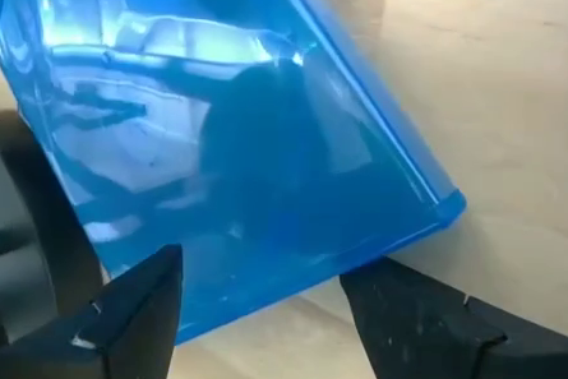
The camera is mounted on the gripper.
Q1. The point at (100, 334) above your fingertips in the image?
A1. no

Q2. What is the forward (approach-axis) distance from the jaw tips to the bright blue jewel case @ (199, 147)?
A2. 17 mm

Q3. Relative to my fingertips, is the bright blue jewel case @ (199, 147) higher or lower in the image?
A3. higher

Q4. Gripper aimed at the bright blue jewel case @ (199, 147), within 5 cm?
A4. yes

